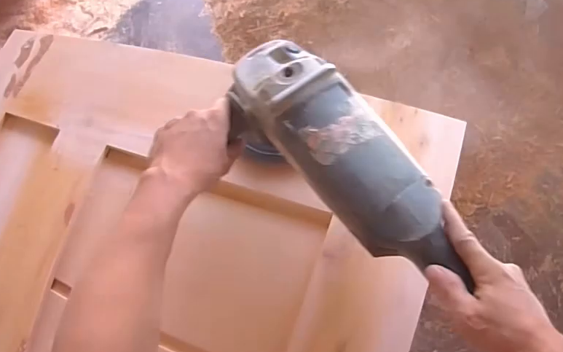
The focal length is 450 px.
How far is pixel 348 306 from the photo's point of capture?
20.07 inches

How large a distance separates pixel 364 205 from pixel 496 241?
1.228m

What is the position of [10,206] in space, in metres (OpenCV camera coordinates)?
(-0.446, 0.045, 0.633)

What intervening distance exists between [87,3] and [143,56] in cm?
177.1

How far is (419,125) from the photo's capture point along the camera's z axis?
58.4 cm

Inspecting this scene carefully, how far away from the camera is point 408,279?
1.665 feet

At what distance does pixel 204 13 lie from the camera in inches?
77.77

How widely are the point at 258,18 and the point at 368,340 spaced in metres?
1.531

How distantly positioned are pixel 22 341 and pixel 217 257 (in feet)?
1.095

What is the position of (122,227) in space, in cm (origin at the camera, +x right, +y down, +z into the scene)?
(-13.5, 4.2, 36.0)

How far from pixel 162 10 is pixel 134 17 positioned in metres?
0.156

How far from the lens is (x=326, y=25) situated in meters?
1.519

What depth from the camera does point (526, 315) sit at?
0.317 metres

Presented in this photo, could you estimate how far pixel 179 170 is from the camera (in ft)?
1.378

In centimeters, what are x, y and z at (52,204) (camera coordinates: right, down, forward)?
(-35.3, 4.0, 62.3)

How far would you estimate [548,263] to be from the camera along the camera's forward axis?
1321 mm

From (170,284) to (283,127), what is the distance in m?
0.259

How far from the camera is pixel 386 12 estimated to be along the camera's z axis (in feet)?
4.786
